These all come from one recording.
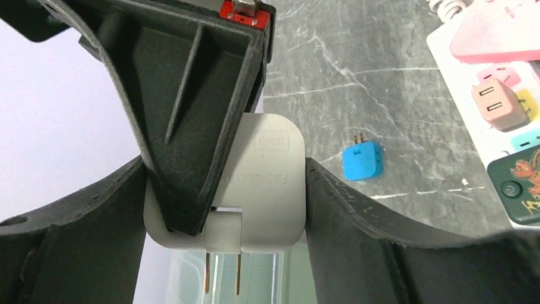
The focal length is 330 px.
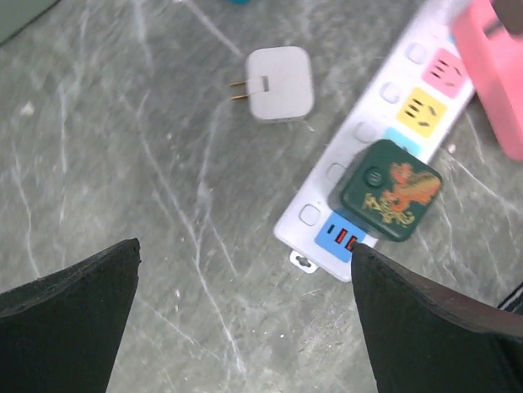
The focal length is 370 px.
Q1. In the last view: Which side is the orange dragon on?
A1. right

